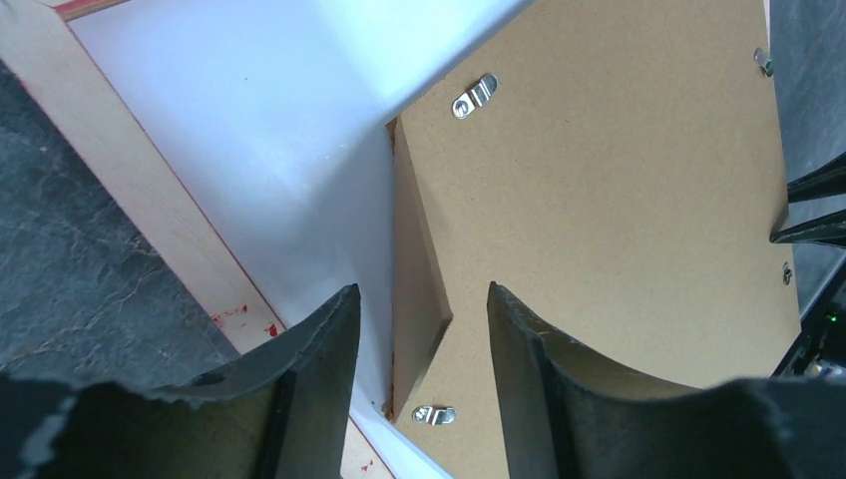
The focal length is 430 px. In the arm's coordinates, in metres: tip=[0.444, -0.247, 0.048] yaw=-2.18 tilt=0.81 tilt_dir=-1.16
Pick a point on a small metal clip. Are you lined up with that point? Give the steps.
Small metal clip: pixel (474, 97)
Spot straight below the gripper: (421, 292)
Gap right in the picture ≈ 0.040 m
Gap up in the picture ≈ 0.070 m
Picture right, in the arm's axes = (cos(yaw), sin(yaw)) = (cos(-2.18), sin(-2.18)) = (-0.572, -0.820)
Picture up, in the arm's axes = (-sin(yaw), cos(yaw)) = (0.820, -0.572)
Move = gap right × picture right + gap up × picture up = 0.040 × (-0.572, -0.820) + 0.070 × (0.820, -0.572) = (0.035, -0.073) m
New position = tip + move = (0.444, -0.247) + (0.035, -0.073) = (0.479, -0.320) m
Length of the move = √(0.035² + (-0.073)²) = 0.081 m
Lined up (within 0.02 m)? 0.081 ≥ 0.02, so no
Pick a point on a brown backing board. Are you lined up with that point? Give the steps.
Brown backing board: pixel (604, 192)
Spot straight below the gripper: (421, 292)
Gap right in the picture ≈ 0.128 m
Gap up in the picture ≈ 0.026 m
Picture right, in the arm's axes = (cos(yaw), sin(yaw)) = (cos(-2.18), sin(-2.18)) = (-0.572, -0.820)
Picture up, in the arm's axes = (-sin(yaw), cos(yaw)) = (0.820, -0.572)
Move = gap right × picture right + gap up × picture up = 0.128 × (-0.572, -0.820) + 0.026 × (0.820, -0.572) = (-0.052, -0.120) m
New position = tip + move = (0.444, -0.247) + (-0.052, -0.120) = (0.392, -0.367) m
Length of the move = √((-0.052)² + (-0.120)²) = 0.131 m
Lined up (within 0.02 m)? 0.131 ≥ 0.02, so no
